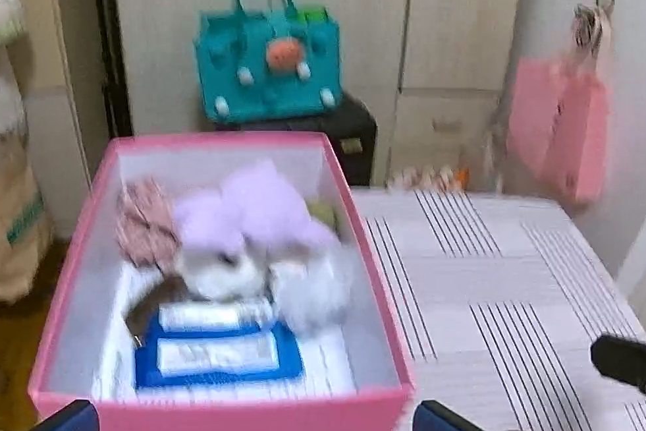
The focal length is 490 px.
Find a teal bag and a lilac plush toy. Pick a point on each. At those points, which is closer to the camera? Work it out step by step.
Teal bag: at (265, 66), depth ~ 92.2 cm
Lilac plush toy: at (257, 205), depth ~ 36.4 cm
Depths: 36.4 < 92.2
Answer: lilac plush toy
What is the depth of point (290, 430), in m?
0.255
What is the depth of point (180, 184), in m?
0.469
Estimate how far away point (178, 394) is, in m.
0.356
